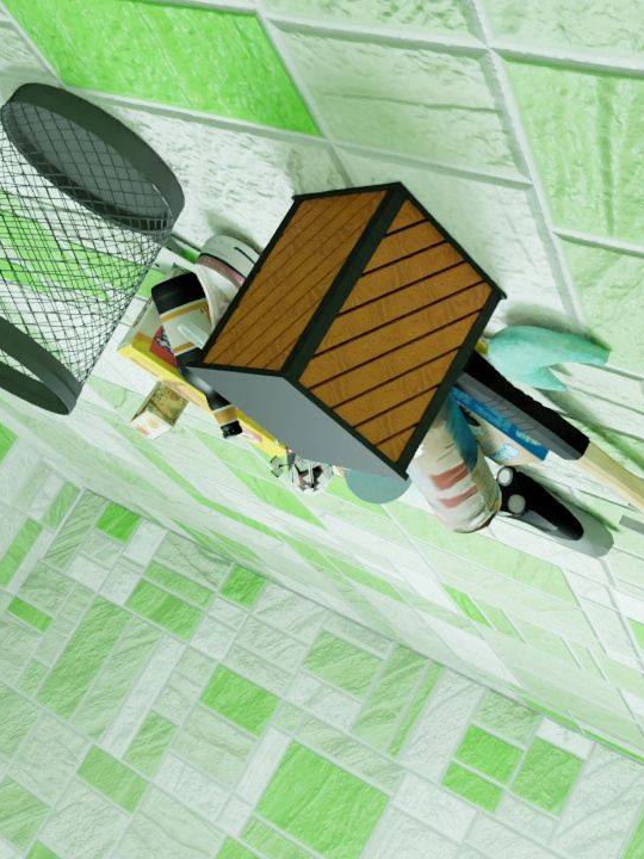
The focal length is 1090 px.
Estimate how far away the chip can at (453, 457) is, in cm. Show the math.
Opposite edges: (433, 419), (487, 526)
True size parallel to the image plane: about 11.7 cm
Size in pixels = sqrt((487 - 433)^2 + (526 - 419)^2) = 120 px
Distance = focal length * true size / size in pixels = 1090 * 11.7 / 120 = 106.3 cm
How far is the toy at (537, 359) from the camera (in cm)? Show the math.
Opposite edges: (489, 339), (605, 364)
True size parallel to the image plane: about 9.8 cm
Size in pixels = sqrt((605 - 489)^2 + (364 - 339)^2) = 119 px
Distance = focal length * true size / size in pixels = 1090 * 9.8 / 119 = 89.8 cm
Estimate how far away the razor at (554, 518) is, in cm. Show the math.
Opposite edges: (499, 488), (613, 542)
True size parallel to the image plane: about 14.2 cm
Size in pixels = sqrt((613 - 499)^2 + (542 - 488)^2) = 126 px
Distance = focal length * true size / size in pixels = 1090 * 14.2 / 126 = 122.8 cm
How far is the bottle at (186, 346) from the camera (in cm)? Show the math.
Opposite edges: (172, 276), (228, 437)
True size parallel to the image plane: about 18.5 cm
Size in pixels = sqrt((228 - 172)^2 + (437 - 276)^2) = 170 px
Distance = focal length * true size / size in pixels = 1090 * 18.5 / 170 = 118.6 cm
